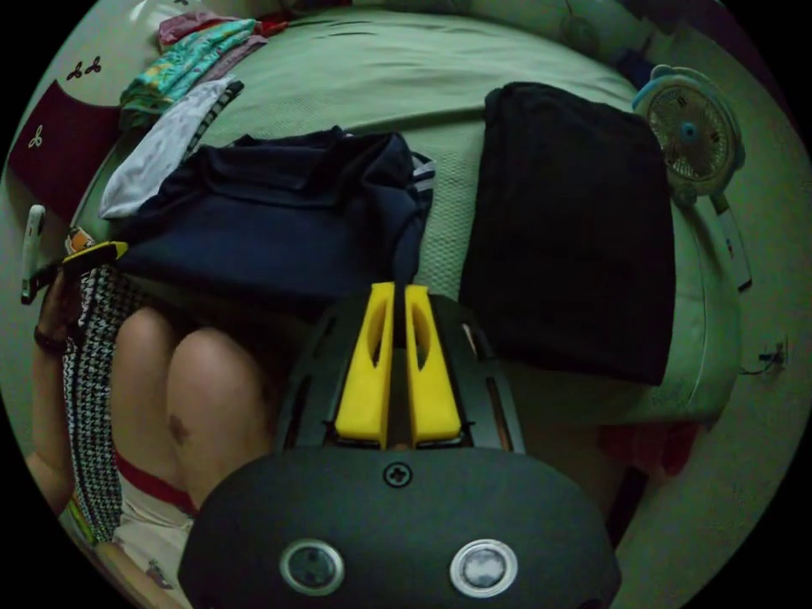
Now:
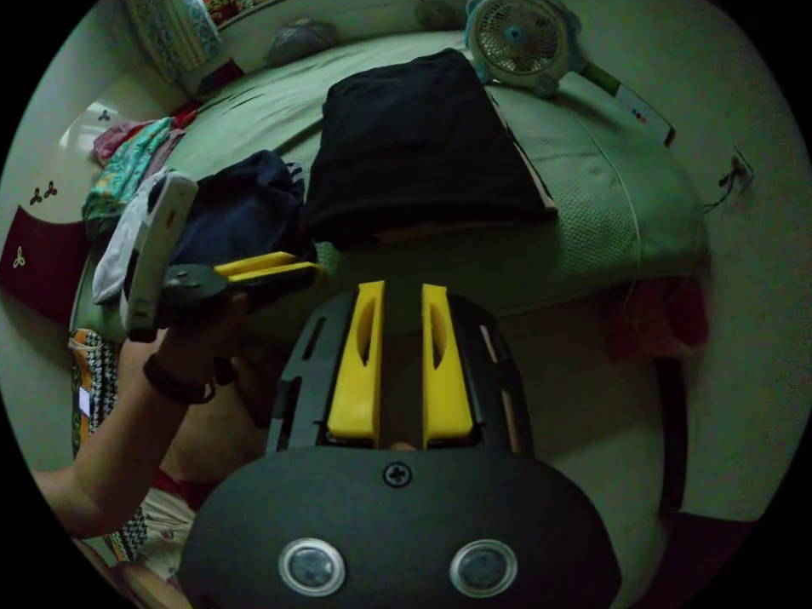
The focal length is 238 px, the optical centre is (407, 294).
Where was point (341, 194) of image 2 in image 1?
[533, 308]
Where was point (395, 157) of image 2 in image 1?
[600, 281]
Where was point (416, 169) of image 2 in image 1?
[614, 311]
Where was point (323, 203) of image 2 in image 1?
[504, 307]
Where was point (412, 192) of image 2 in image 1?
[602, 346]
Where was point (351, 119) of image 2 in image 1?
[551, 169]
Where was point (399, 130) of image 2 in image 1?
[608, 234]
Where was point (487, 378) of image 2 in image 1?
on the gripper
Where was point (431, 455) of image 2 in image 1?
on the gripper
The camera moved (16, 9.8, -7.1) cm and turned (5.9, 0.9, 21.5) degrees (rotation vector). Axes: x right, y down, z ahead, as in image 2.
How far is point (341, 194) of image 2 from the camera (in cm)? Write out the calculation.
Same point in image 1: (533, 308)
Lens distortion: too large to triangulate
Estimated depth ≈ 23.4 cm
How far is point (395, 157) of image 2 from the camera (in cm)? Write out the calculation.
Same point in image 1: (600, 281)
Lens distortion: too large to triangulate
Estimated depth ≈ 23.7 cm
